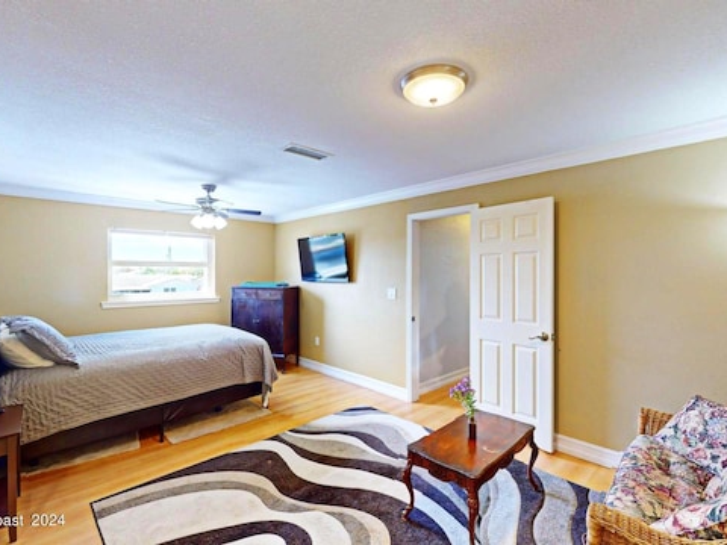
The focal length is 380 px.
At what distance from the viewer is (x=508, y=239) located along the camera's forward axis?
127 inches

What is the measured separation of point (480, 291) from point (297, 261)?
3126 mm

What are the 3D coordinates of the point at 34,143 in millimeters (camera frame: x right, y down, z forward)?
(-2391, -939, 2754)

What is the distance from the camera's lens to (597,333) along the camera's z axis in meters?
2.82

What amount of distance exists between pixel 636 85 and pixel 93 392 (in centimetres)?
395

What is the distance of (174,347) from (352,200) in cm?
257

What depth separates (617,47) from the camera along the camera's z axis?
5.14ft

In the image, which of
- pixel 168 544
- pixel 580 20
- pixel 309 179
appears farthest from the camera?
pixel 309 179

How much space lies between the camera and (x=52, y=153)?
2.99m

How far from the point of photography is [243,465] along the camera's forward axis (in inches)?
107

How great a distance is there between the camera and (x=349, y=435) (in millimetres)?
3214

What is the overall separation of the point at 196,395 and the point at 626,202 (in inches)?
150

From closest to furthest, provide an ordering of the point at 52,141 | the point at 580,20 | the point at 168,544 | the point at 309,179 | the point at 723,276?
the point at 580,20 < the point at 168,544 < the point at 723,276 < the point at 52,141 < the point at 309,179

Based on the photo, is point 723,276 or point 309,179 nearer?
point 723,276

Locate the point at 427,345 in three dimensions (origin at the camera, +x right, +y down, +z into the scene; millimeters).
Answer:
(761, 869, 4424)

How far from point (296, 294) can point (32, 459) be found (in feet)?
10.8

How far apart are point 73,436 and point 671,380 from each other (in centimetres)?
420

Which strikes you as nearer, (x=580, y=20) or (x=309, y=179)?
(x=580, y=20)

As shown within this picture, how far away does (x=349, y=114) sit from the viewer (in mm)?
2240

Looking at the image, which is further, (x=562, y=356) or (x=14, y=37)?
(x=562, y=356)

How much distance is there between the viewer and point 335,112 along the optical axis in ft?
7.28

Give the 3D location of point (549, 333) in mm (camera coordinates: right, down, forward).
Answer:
(1470, 487, 2957)

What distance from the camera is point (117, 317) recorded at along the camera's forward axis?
4741 mm
